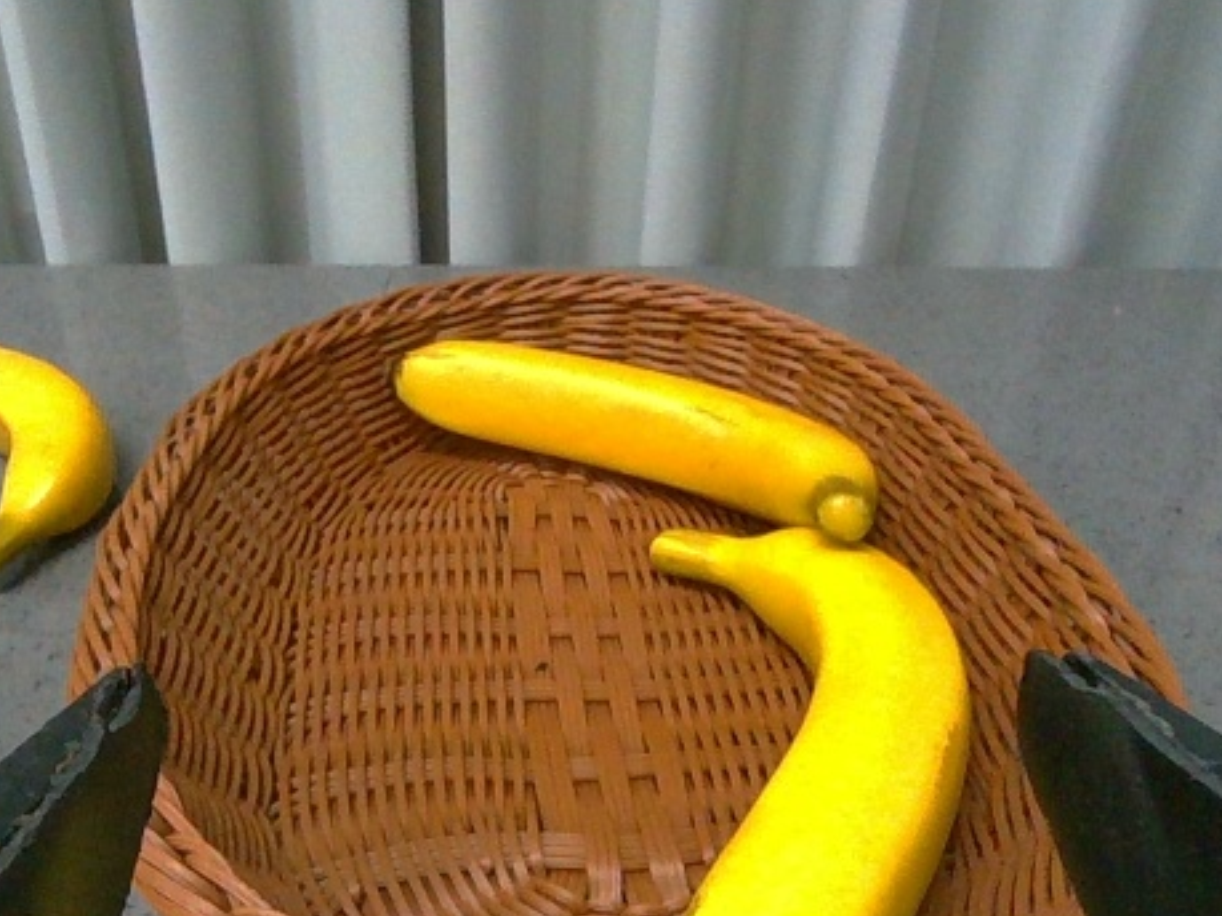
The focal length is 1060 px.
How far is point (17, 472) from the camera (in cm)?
38.8
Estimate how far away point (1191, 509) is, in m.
0.414
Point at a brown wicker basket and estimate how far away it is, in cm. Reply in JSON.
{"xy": [475, 741], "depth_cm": 29.6}
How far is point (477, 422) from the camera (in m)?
0.401
